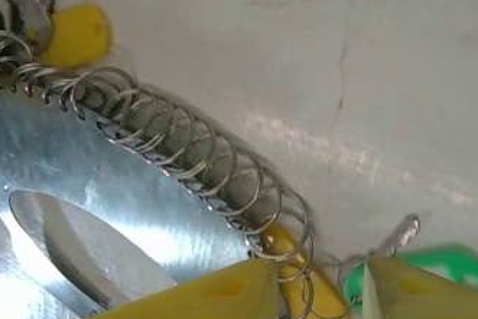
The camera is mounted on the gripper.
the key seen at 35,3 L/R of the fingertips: left
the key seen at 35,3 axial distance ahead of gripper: 15.2 cm
